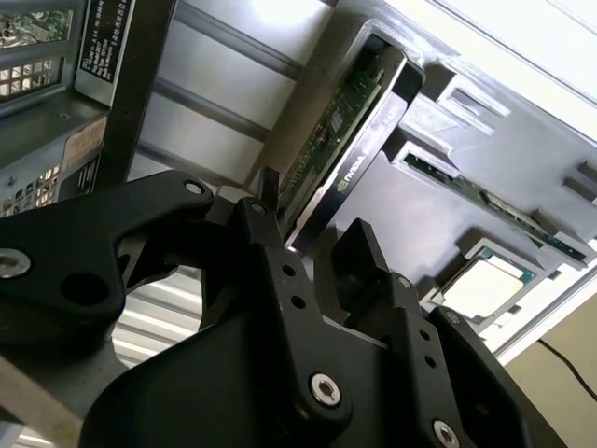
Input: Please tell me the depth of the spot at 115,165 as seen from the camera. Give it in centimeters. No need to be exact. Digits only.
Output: 20
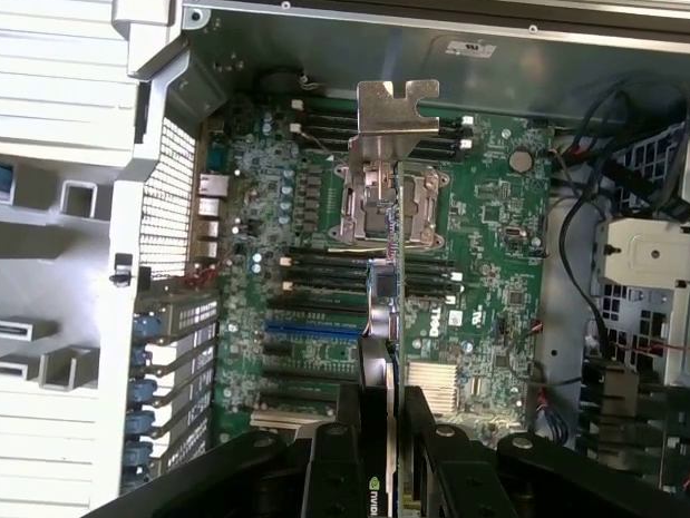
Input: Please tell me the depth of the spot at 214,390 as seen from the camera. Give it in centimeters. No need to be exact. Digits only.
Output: 39
